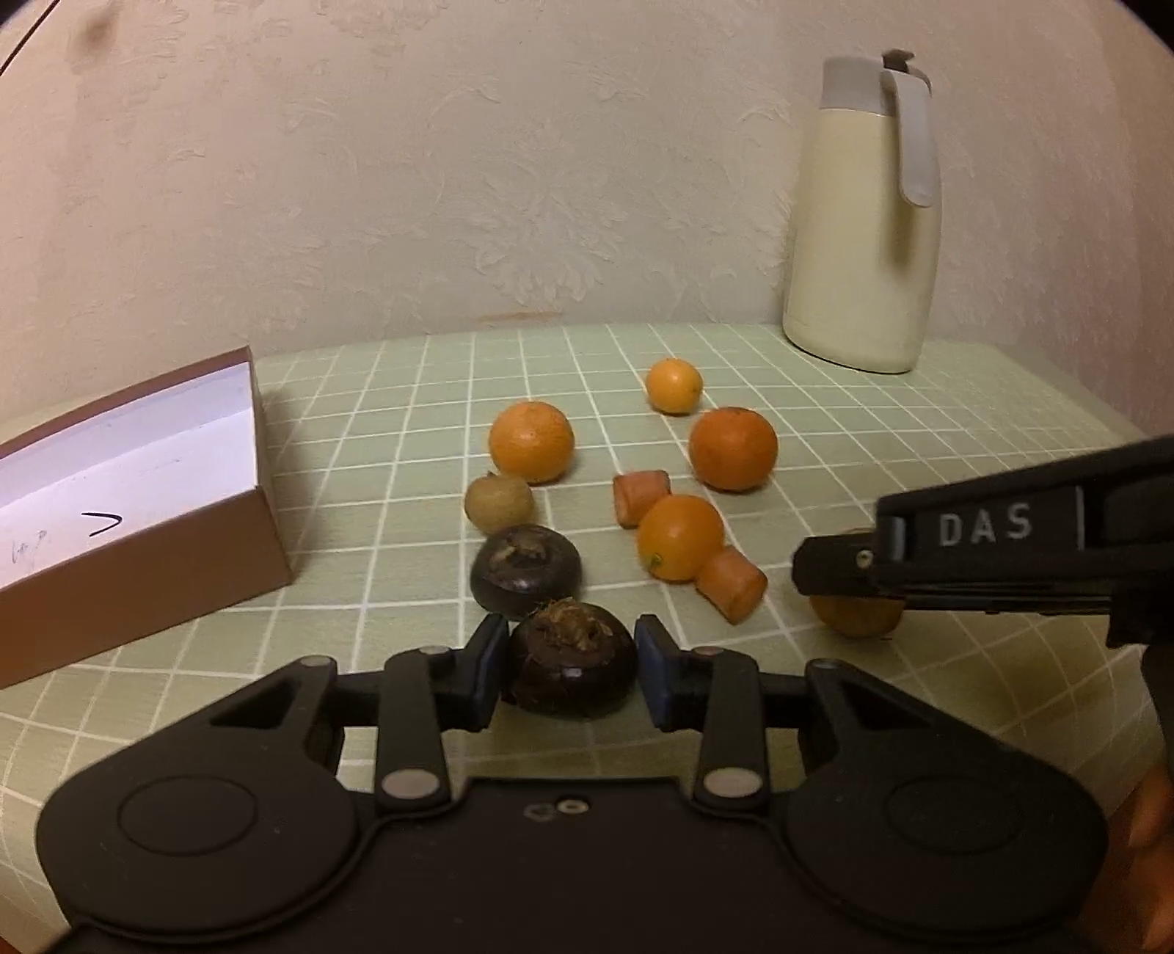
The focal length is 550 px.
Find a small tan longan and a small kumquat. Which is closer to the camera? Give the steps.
Small tan longan: pixel (500, 503), depth ≈ 21.3 cm
Small kumquat: pixel (673, 386), depth ≈ 30.4 cm
Comparison: 21.3 < 30.4
Closer: small tan longan
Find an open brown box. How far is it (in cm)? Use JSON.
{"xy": [147, 507], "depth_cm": 23.7}
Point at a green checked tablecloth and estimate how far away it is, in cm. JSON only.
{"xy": [382, 412], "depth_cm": 32.5}
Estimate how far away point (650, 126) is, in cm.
38.8
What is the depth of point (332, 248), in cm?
40.4
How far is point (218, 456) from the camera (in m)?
0.281
